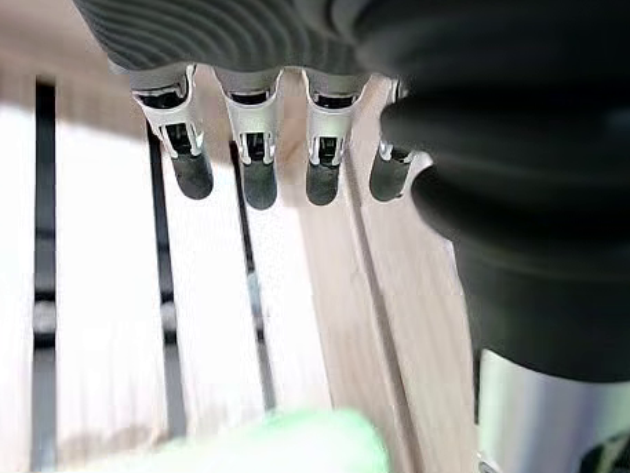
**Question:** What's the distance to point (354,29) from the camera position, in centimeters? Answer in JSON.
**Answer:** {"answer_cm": 6.7}

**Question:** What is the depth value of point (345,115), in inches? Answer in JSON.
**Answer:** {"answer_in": 6.2}

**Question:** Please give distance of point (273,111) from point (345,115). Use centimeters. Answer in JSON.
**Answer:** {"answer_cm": 2.6}

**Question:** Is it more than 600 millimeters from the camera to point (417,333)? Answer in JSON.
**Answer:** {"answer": false}

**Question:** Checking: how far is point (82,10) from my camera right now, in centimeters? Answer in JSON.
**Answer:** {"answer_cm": 8.5}

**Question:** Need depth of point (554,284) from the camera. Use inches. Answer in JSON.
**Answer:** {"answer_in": 2.4}

